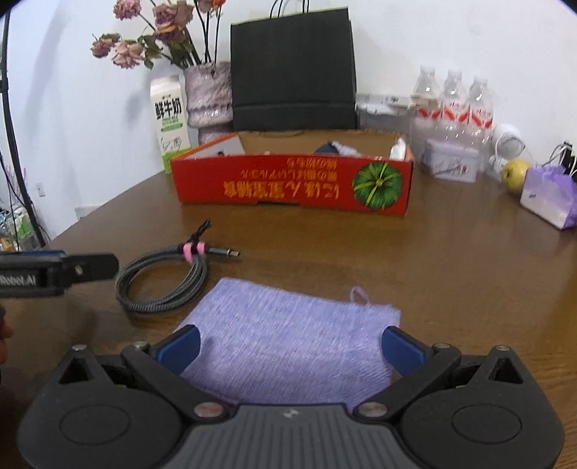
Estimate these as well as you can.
is the point at (x=488, y=214) more distant from the lens than the point at (x=115, y=214) Answer: no
distance camera the point at (x=500, y=227)
In mm, please. Answer: I'd say 287 mm.
Say whether the point at (x=356, y=223) sits closer to the lens than the point at (x=330, y=368) does. Answer: no
Which is closer to the camera if you compare the point at (x=298, y=267) and the point at (x=224, y=318)? Answer: That's the point at (x=224, y=318).
The point at (x=488, y=214) and the point at (x=500, y=227): distance in mm? Answer: 40 mm
